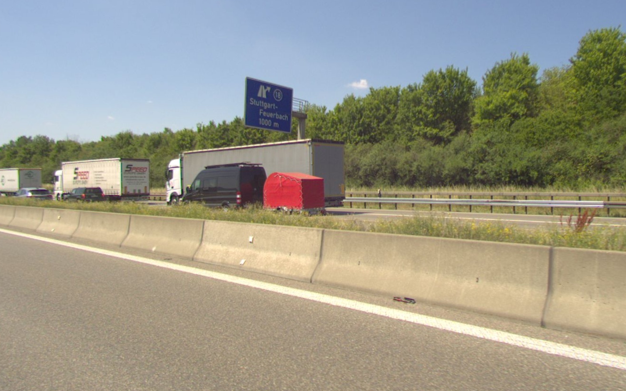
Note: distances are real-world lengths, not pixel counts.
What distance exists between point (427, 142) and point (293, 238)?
4329 cm

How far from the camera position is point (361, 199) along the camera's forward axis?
3219cm

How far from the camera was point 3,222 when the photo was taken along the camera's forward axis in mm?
20625

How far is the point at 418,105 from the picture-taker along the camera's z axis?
47079mm

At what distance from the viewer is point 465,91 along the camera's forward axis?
47.3 meters

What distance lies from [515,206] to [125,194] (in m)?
32.5

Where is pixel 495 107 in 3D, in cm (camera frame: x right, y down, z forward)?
(1629, -763, 4057)

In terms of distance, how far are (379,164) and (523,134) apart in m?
13.9

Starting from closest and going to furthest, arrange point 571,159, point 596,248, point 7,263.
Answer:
point 596,248 → point 7,263 → point 571,159

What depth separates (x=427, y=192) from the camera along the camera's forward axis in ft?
114

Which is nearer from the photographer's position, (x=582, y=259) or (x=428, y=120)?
(x=582, y=259)

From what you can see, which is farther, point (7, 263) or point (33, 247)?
point (33, 247)

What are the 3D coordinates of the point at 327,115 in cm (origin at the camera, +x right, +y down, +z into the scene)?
(189, -995, 5991)

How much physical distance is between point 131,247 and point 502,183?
1190 inches

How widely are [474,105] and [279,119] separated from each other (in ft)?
61.5

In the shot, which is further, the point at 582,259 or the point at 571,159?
the point at 571,159

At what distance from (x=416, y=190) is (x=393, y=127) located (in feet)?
71.2

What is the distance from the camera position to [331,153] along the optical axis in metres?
25.8

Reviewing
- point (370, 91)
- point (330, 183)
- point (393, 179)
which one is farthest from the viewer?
point (370, 91)

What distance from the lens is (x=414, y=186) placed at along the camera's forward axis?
42.2 m

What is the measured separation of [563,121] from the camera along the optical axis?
34.8 m

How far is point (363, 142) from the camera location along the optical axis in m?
52.2

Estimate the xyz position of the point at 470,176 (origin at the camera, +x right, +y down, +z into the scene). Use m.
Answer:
(12.80, -1.51, 37.35)
